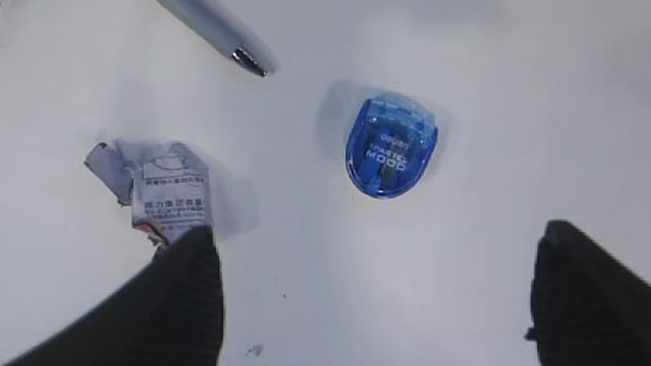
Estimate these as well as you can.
**How distant is the blue pencil sharpener from the gripper fingertips? (Unit: m) Roughly is fine. Tell me briefly.**
0.15 m.

